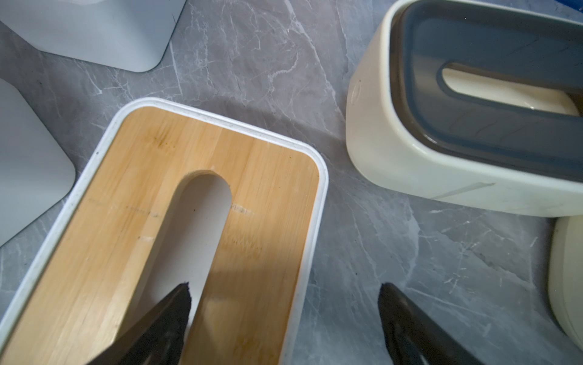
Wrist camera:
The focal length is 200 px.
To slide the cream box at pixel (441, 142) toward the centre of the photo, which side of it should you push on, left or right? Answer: Right.
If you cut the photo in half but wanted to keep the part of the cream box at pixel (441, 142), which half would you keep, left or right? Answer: Right.
